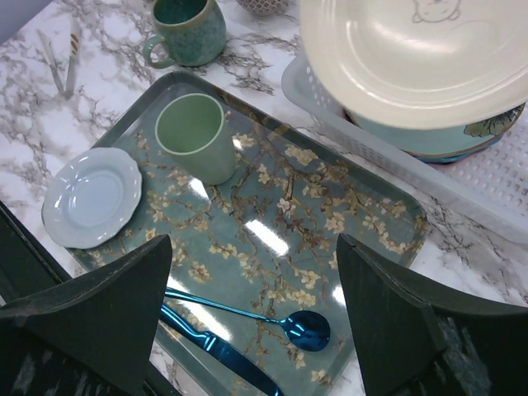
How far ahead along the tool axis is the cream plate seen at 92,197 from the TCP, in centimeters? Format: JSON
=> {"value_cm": 21.3}
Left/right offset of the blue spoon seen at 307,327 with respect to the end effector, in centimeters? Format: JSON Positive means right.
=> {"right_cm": 4.8}
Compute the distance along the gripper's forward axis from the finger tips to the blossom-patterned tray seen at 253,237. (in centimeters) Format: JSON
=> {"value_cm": 14.2}
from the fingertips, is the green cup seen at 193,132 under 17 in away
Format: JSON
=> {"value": true}
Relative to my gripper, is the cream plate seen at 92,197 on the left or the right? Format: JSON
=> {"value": "left"}
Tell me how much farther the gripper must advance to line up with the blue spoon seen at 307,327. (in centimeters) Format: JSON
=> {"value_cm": 3.1}
